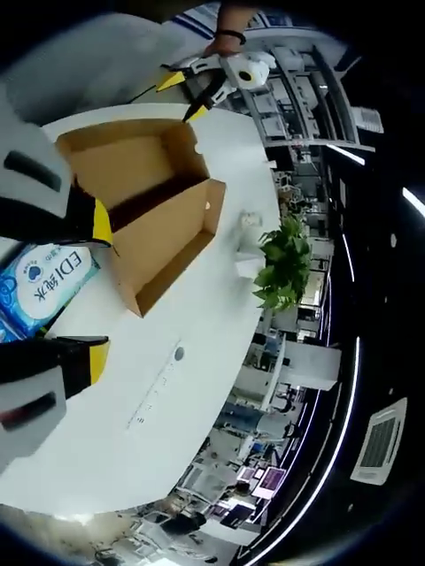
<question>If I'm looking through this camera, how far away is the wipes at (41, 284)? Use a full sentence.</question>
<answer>Seen from the camera, the wipes at (41, 284) lie at a depth of 15.1 cm.</answer>
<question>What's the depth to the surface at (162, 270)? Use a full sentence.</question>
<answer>The surface at (162, 270) sits 37.7 cm from the camera.</answer>
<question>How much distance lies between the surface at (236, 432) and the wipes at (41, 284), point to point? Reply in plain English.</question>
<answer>Straight-line distance, the surface at (236, 432) to the wipes at (41, 284): 316.8 cm.</answer>
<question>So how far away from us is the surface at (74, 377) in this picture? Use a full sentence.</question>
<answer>The distance between the lens and the surface at (74, 377) is 6.5 cm.</answer>
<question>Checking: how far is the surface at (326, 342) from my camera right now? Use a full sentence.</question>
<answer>The estimated depth of the surface at (326, 342) from the camera is 491.8 cm.</answer>
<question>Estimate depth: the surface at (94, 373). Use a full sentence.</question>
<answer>From the lens, the surface at (94, 373) is about 8.3 cm away.</answer>
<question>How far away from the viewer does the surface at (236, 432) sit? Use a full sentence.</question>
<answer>The distance from the camera to the surface at (236, 432) comes out to 225.9 cm.</answer>
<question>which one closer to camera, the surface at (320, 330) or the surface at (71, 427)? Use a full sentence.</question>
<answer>Of the surface at (320, 330) and the surface at (71, 427), the camera is closer to the surface at (71, 427).</answer>
